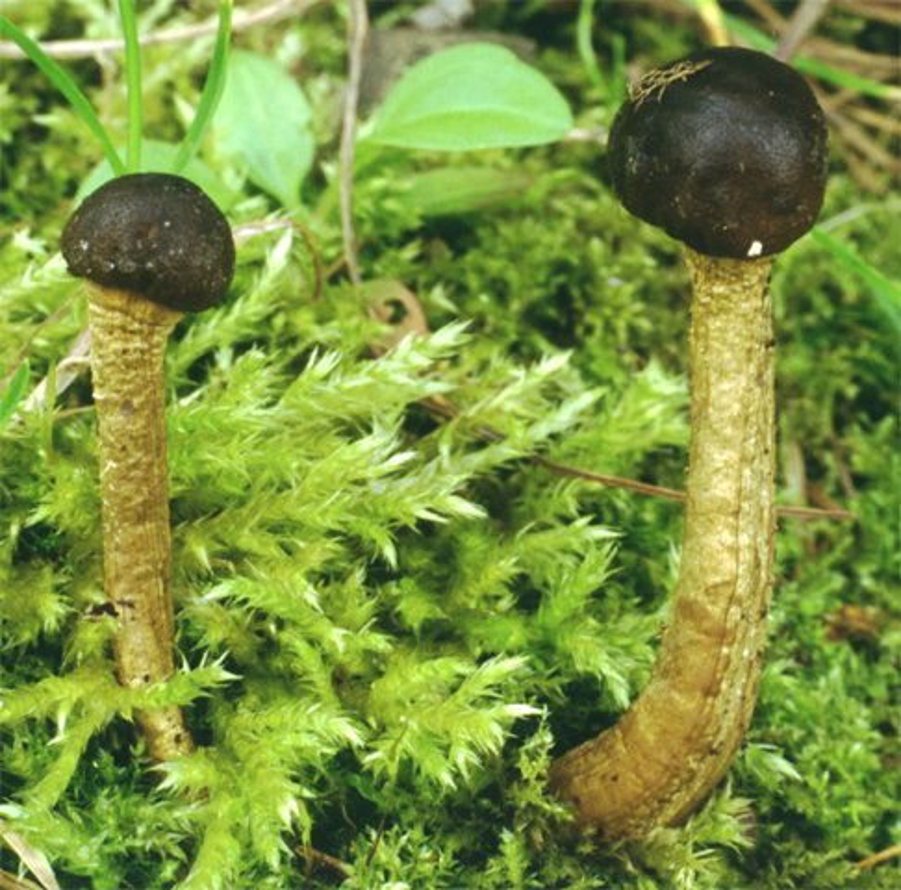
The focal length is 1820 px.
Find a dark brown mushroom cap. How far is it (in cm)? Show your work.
Location: (722, 152)
Edges: (616, 119), (824, 186)
Span in the image = √((824 − 616)² + (186 − 119)²) = 219 px
Actual span ≈ 1.3 cm
Depth = focal length × actual span ÷ span in the image = 1820 × 1.3 ÷ 219 = 10.8 cm
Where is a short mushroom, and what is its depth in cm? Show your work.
Location: (729, 227)
Edges: (673, 822), (740, 54)
Span in the image = √((740 − 673)² + (822 − 54)²) = 771 px
Actual span ≈ 4.8 cm
Depth = focal length × actual span ÷ span in the image = 1820 × 4.8 ÷ 771 = 11.3 cm
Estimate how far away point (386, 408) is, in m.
0.137
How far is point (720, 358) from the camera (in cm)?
11.2
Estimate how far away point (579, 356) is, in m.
0.155
